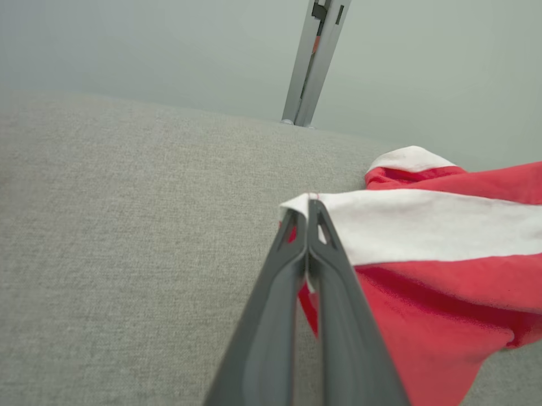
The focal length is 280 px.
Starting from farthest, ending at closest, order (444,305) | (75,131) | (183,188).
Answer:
(75,131) > (183,188) > (444,305)

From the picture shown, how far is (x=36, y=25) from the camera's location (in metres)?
0.485

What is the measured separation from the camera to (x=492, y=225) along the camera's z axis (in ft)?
0.462

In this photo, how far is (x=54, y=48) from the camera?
0.513 metres

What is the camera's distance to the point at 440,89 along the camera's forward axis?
63.9 cm

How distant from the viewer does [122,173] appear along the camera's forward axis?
0.218 meters

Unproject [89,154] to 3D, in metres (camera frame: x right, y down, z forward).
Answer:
(-0.142, -0.038, 0.227)

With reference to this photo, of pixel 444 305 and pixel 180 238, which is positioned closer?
pixel 444 305

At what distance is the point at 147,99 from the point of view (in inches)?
23.33

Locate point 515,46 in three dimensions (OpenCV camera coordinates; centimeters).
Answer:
(59.2, -38.2, 58.0)

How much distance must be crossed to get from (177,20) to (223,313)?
1.790 feet

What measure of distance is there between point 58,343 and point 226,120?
260 mm

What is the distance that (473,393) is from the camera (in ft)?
0.472

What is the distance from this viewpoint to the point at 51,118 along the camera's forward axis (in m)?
0.261

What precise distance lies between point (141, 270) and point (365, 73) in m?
0.616

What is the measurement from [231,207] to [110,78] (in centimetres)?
51.1

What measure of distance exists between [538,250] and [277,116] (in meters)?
0.577

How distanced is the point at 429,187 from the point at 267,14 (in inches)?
20.38

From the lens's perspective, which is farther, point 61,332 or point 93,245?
point 93,245

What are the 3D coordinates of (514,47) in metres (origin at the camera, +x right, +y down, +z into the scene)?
(0.589, -0.380, 0.579)

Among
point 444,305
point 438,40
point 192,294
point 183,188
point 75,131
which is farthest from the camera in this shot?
point 438,40

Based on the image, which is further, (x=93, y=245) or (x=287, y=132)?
(x=287, y=132)

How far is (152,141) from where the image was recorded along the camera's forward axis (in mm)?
257
